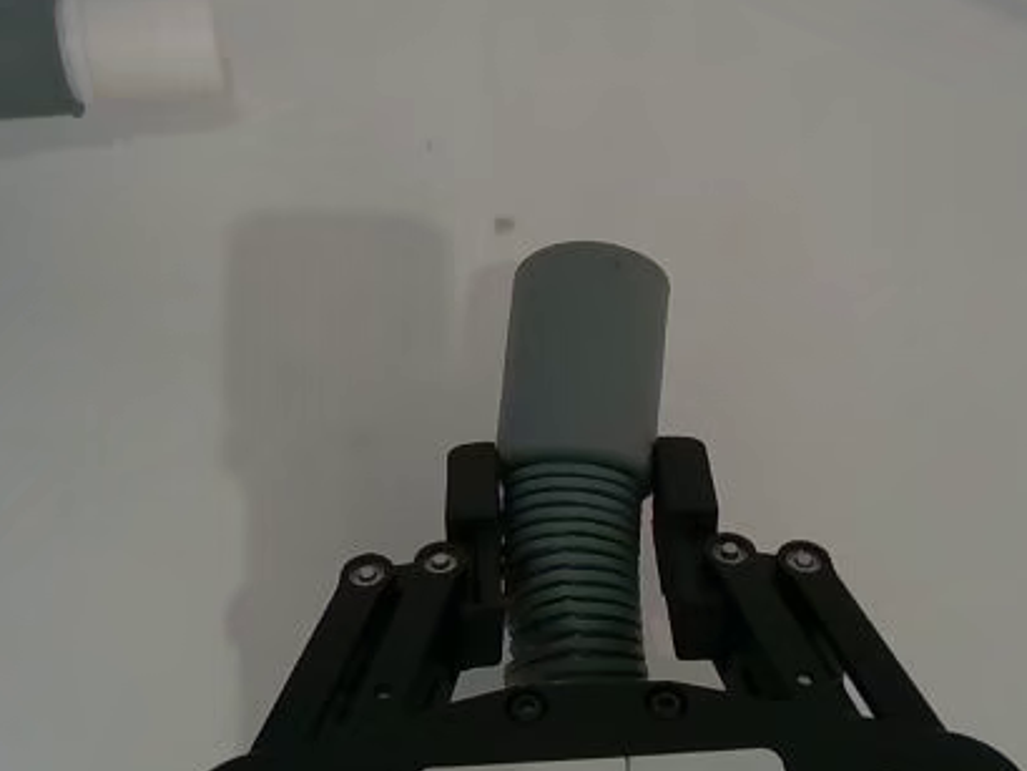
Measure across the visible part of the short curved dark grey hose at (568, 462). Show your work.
True size ≈ 2.4 cm
Endpoints: (504, 459), (649, 468)
Apparent size = √((649 − 504)² + (468 − 459)²) = 145 px
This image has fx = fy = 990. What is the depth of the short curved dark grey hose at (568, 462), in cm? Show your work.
Distance = focal length × true size / apparent size = 990 × 2.4 / 145 = 16.4 cm
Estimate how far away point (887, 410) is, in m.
0.201
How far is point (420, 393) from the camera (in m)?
0.191
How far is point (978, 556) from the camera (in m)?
0.190
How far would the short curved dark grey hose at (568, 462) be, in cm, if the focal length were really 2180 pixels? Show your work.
Distance = focal length × true size / apparent size = 2180 × 2.4 / 145 = 36.1 cm
